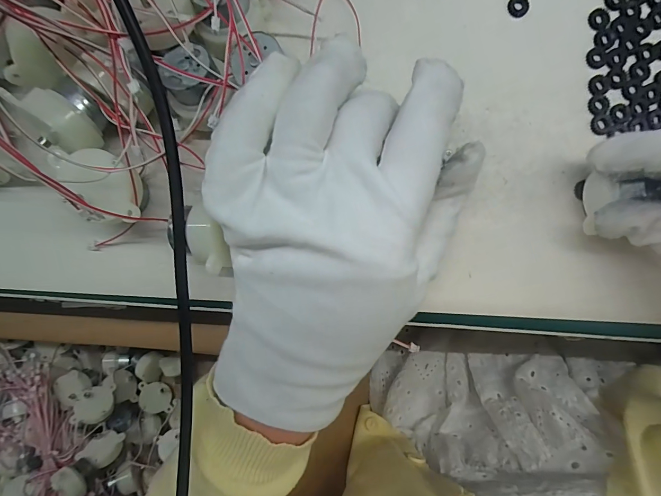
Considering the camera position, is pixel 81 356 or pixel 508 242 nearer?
pixel 508 242

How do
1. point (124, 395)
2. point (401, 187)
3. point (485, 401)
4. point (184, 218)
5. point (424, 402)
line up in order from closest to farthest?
point (401, 187) < point (184, 218) < point (485, 401) < point (424, 402) < point (124, 395)

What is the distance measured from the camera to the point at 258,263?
0.142m

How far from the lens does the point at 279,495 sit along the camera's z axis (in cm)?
16.5

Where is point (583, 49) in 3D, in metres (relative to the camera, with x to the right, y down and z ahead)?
(0.133, -0.104, 0.195)

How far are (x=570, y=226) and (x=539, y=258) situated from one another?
0.077 ft

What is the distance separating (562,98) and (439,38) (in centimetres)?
7.2

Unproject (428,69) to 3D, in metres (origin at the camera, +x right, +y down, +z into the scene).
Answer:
(0.040, -0.073, 0.151)

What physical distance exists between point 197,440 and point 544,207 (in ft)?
0.692

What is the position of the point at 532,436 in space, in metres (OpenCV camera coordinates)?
(0.136, 0.127, 0.236)

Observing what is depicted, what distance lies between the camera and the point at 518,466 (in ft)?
0.749

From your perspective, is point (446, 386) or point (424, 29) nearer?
point (424, 29)

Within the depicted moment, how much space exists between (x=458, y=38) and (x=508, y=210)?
0.093 m

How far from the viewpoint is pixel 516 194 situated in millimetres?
190

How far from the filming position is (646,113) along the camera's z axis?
0.633ft

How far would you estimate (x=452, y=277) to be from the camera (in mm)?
185

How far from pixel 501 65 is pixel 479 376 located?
0.235m

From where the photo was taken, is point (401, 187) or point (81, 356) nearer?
point (401, 187)

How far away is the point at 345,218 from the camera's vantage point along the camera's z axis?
12.9cm

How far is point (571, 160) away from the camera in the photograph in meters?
0.191

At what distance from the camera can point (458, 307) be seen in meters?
0.186

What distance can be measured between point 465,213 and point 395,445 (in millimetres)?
188

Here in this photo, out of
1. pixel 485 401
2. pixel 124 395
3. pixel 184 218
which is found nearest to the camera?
pixel 184 218
